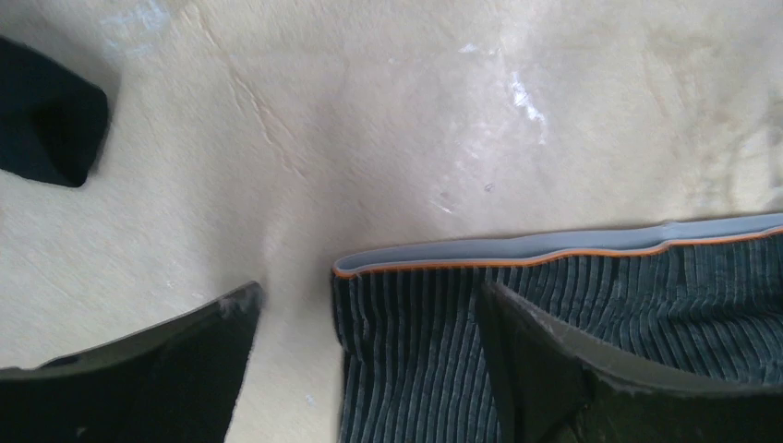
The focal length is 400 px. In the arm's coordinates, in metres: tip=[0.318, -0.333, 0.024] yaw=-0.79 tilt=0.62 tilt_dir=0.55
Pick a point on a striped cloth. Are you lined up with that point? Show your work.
Striped cloth: pixel (683, 305)
Where the gripper would land if it went straight down: (374, 285)
Offset right in the image ≈ 0.146 m
Offset up in the image ≈ -0.020 m
Image right, in the arm's axes = (cos(yaw), sin(yaw)) = (cos(-0.79), sin(-0.79)) = (0.704, -0.710)
Image up, in the arm's axes = (-sin(yaw), cos(yaw)) = (0.710, 0.704)
Move = offset right · image right + offset up · image up = 0.146 · (0.704, -0.710) + (-0.020) · (0.710, 0.704) = (0.089, -0.118) m
Goal = tip + move = (0.318, -0.333) + (0.089, -0.118) = (0.407, -0.451) m
Length of the move = √(0.089² + (-0.118)²) = 0.148 m
Lined up (within 0.02 m)? 0.148 ≥ 0.02, so no
